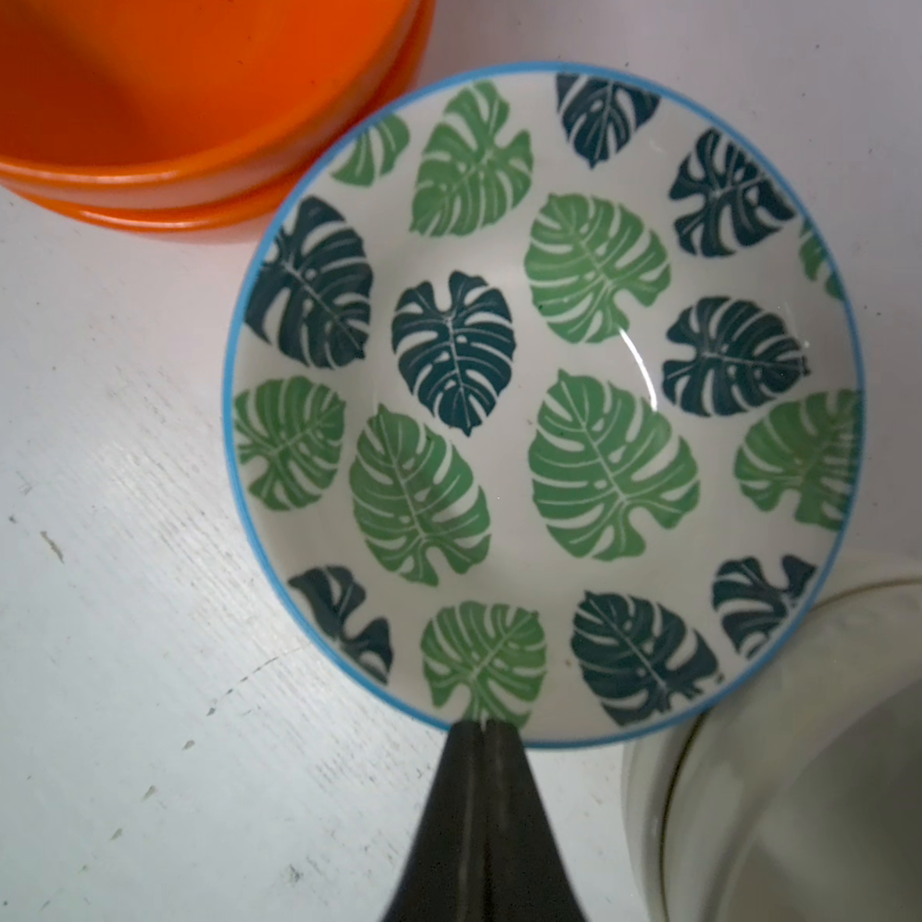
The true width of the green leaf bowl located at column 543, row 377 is 12 cm.
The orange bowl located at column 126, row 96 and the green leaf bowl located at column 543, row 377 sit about 12 cm from each other.
